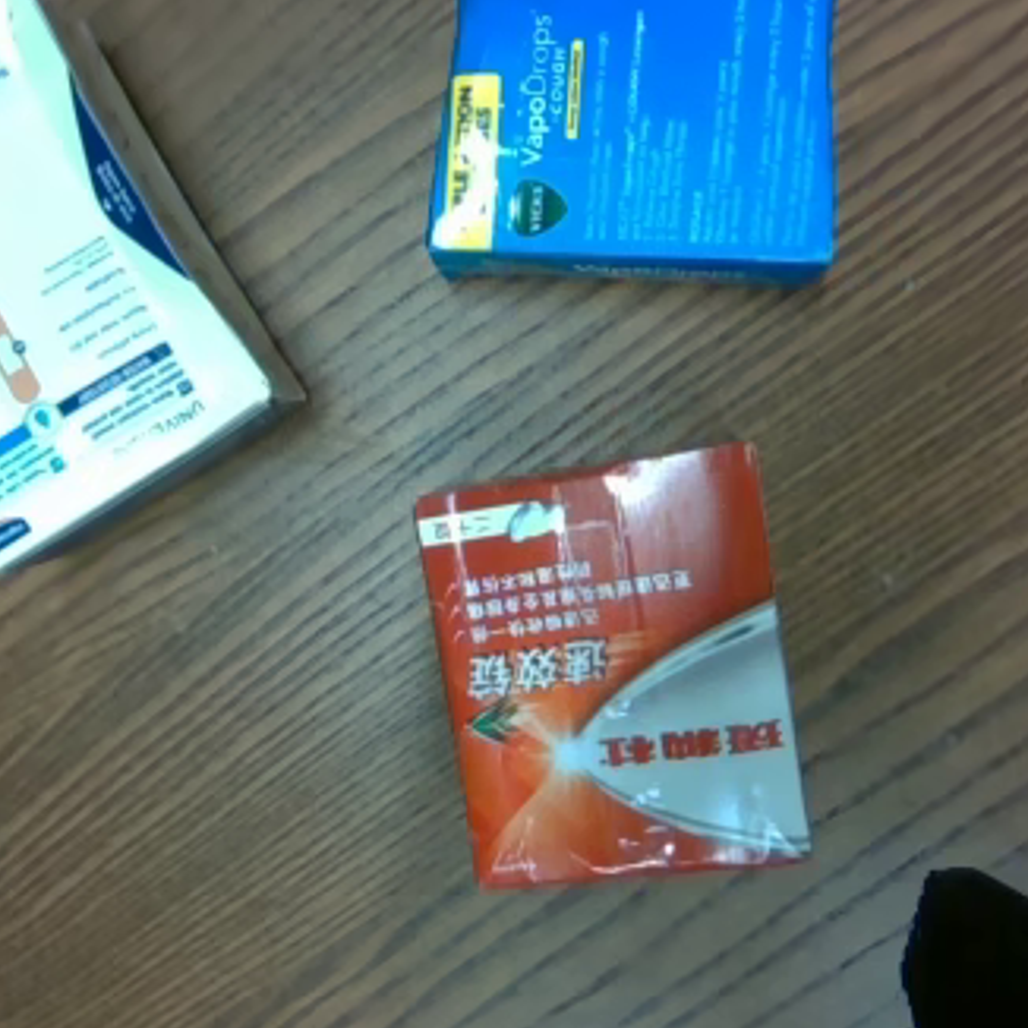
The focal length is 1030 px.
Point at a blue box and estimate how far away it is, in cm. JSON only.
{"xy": [638, 156], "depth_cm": 20.4}
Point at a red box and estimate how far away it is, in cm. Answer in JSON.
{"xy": [594, 569], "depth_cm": 21.3}
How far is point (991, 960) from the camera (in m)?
0.079
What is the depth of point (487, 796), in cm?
21.9
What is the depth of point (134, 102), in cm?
25.1
